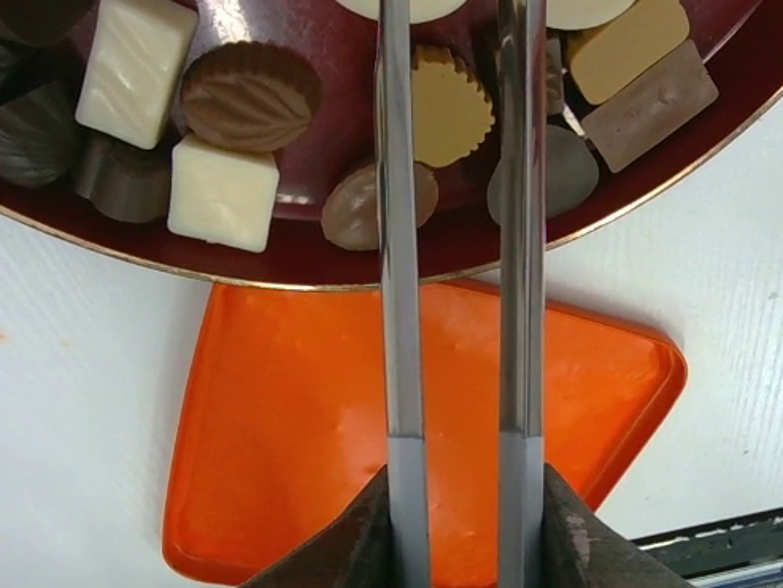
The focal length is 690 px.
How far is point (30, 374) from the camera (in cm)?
24.2
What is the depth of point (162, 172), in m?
0.18
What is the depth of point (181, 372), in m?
0.25
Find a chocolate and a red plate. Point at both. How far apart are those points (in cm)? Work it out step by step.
Chocolate: at (250, 83), depth ~ 17.3 cm
Red plate: at (763, 35), depth ~ 19.0 cm
Gap in the image plane ~ 13.9 cm
Depth gap = 19.0 - 17.3 = 1.7 cm
Distance = sqrt(gap in the image plane**2 + depth gap**2) = sqrt(13.9**2 + 1.7**2) = 14.0 cm
